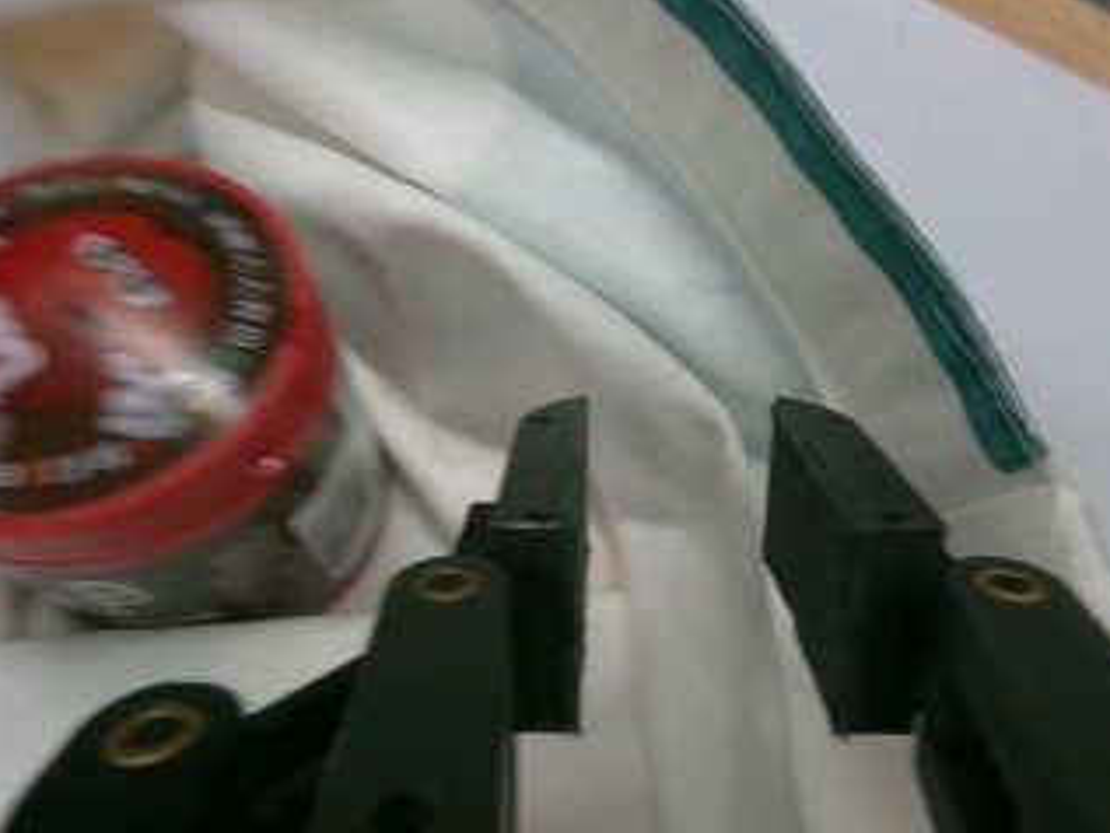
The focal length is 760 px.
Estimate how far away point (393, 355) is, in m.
0.167
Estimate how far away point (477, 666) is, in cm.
5.9
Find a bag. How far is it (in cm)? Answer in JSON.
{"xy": [597, 222], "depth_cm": 14.7}
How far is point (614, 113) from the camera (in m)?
0.145
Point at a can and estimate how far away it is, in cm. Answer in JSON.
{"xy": [124, 439], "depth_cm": 9.7}
